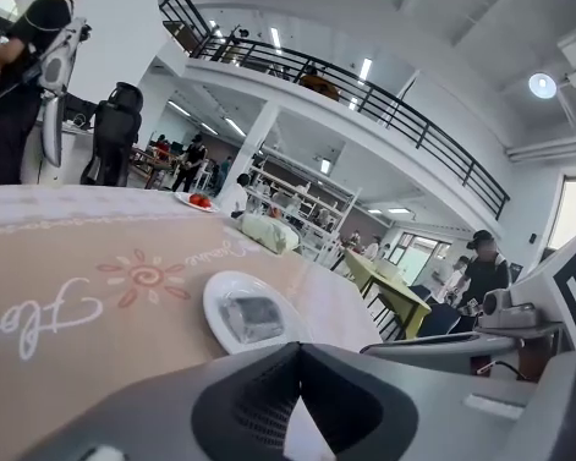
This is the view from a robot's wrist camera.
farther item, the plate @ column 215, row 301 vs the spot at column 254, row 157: spot at column 254, row 157
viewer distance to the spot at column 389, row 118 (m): 3.0
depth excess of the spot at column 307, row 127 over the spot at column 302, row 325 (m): 3.2
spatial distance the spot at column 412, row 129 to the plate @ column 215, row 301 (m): 4.1
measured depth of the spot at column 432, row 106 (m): 2.8
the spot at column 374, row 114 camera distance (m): 3.0
